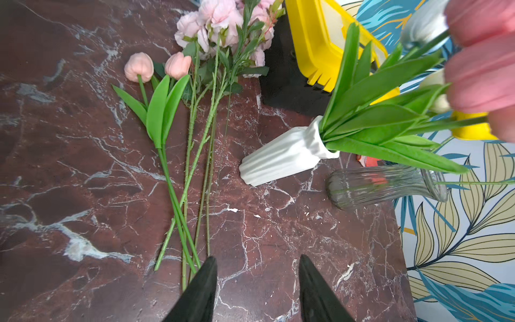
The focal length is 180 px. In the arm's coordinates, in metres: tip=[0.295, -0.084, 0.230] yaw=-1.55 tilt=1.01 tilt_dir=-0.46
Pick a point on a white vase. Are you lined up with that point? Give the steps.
White vase: pixel (294, 152)
Going straight down, the gripper lands at: (168, 247)
Offset right in the image ≈ 0.105 m
Offset up in the image ≈ 0.109 m
Image right, in the arm's axes = (cos(yaw), sin(yaw)) = (cos(-1.55), sin(-1.55)) = (0.021, -1.000)
Image up, in the arm's axes = (-sin(yaw), cos(yaw)) = (1.000, 0.021)
Move = offset right × image right + offset up × image up = 0.105 × (0.021, -1.000) + 0.109 × (1.000, 0.021) = (0.111, -0.103) m
New position = tip + move = (0.295, -0.084) + (0.111, -0.103) = (0.406, -0.187) m
Length of the move = √(0.111² + (-0.103)²) = 0.151 m
Lined up (within 0.02 m)? 0.151 ≥ 0.02, so no
